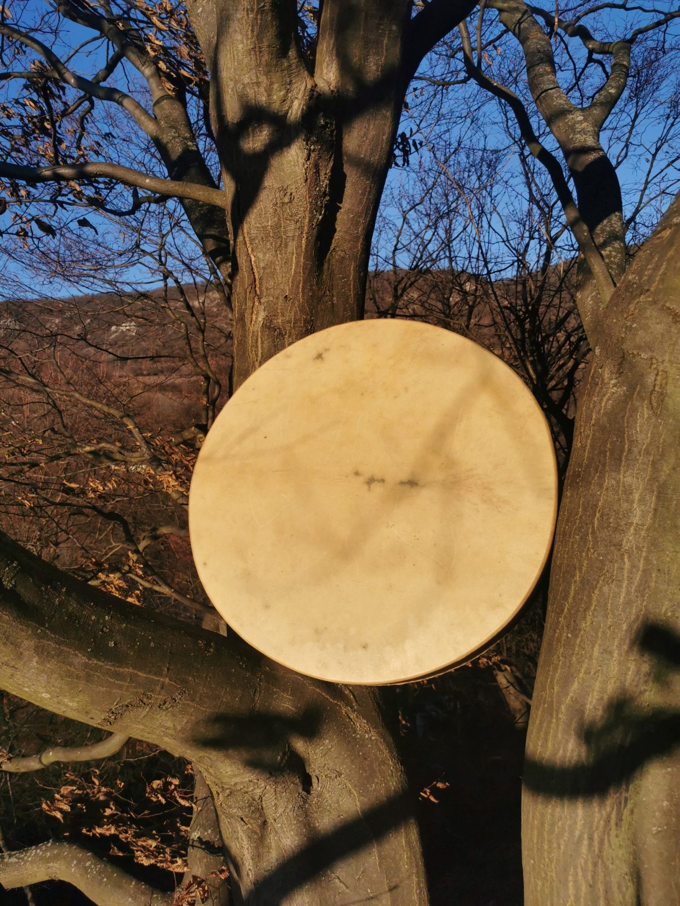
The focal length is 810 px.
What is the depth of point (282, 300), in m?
1.29
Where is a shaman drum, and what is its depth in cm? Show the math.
Location: (373, 501)
Edge pixels: (229, 623), (520, 381)
Size in the image = √((520 − 229)² + (623 − 381)²) = 378 px
Real size ≈ 50.0 cm
Distance from the camera = focal length × real size ÷ size in the image = 810 × 50.0 ÷ 378 = 107.1 cm
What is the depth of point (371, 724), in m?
1.24
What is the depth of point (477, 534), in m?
1.03
